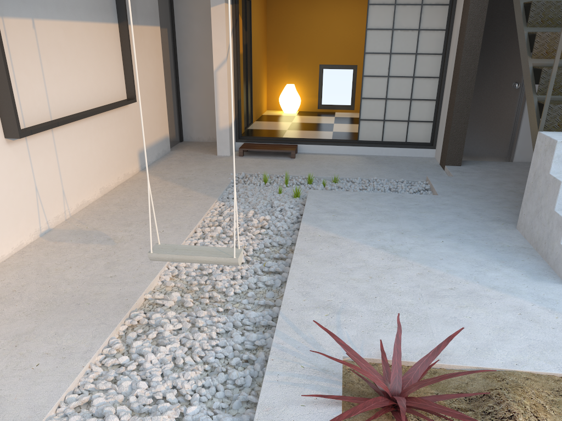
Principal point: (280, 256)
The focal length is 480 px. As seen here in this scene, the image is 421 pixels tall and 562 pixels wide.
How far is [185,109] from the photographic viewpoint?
264 inches

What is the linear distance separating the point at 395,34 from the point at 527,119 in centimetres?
181

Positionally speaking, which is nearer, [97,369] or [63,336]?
[97,369]

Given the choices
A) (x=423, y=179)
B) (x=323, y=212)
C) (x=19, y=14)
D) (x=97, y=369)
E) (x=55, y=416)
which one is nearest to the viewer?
(x=55, y=416)

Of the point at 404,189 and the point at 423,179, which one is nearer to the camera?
the point at 404,189

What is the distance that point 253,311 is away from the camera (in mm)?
2667

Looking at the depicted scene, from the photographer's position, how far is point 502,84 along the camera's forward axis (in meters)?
5.46

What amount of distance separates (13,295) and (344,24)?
7236mm

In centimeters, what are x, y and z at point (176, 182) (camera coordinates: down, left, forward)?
(-75, 107, 496)

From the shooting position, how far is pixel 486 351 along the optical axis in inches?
88.5

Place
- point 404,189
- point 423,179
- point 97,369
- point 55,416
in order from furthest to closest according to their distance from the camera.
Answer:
point 423,179 > point 404,189 > point 97,369 > point 55,416

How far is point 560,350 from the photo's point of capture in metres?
2.26

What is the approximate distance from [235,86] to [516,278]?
4.34m

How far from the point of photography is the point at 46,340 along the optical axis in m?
2.40

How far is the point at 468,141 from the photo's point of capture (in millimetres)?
5754

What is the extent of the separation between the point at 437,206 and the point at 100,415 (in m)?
3.20

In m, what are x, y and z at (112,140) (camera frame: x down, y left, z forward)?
(-1.12, 1.62, 4.67)

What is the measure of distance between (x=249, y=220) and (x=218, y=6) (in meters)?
2.86

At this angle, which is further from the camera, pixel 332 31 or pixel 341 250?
pixel 332 31

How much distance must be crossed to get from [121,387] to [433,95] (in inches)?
207

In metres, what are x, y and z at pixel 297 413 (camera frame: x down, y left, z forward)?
(0.61, -0.06, 1.87)

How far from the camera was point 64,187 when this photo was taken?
3891mm

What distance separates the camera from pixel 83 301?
9.02 feet
